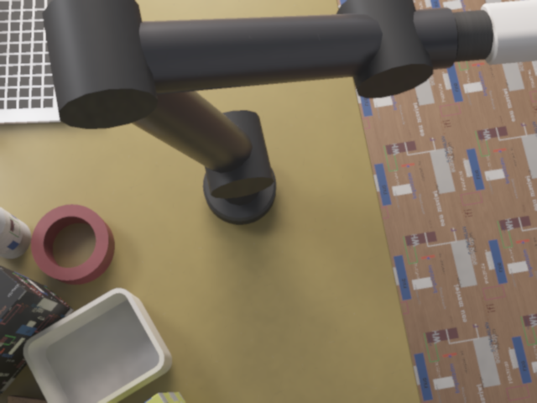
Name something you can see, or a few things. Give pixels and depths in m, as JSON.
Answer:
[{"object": "bin", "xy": [98, 352], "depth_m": 1.090}]

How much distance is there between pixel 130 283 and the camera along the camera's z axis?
111.8cm

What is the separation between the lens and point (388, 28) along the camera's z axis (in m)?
0.77

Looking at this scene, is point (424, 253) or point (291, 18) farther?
point (424, 253)

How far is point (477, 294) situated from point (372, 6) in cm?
121.7

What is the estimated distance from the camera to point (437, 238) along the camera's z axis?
1871 millimetres

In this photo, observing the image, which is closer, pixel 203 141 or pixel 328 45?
pixel 328 45

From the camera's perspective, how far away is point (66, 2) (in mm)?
614

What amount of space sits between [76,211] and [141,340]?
0.687 feet

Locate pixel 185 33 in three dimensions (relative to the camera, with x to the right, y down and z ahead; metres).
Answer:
(-0.072, -0.147, 0.656)

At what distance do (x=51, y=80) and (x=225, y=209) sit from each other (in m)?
0.35

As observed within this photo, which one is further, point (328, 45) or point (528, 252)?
point (528, 252)

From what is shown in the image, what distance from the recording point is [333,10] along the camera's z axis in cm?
122.5

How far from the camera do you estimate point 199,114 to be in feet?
2.55

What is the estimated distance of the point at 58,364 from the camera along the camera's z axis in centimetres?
108.6

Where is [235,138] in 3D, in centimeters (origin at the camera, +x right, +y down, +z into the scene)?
(-3.9, -7.3, 88.3)

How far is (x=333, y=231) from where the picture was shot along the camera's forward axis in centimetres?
113.6

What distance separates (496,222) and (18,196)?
1203mm
